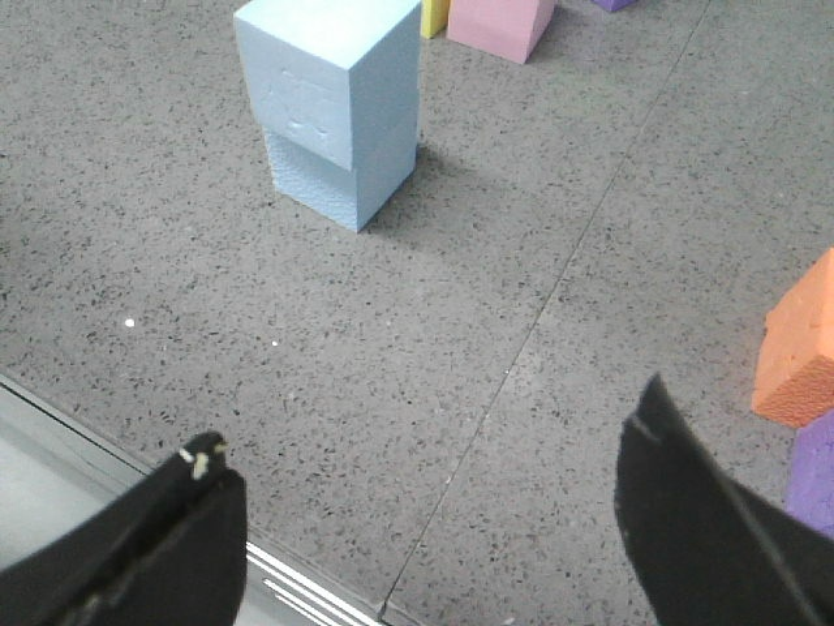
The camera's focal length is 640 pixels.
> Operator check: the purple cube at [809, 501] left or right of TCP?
Right.
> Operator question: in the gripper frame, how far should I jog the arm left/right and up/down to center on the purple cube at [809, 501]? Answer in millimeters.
163 millimeters right, 105 millimeters down.
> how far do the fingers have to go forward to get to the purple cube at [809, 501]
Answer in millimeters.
Roughly 128 millimeters.
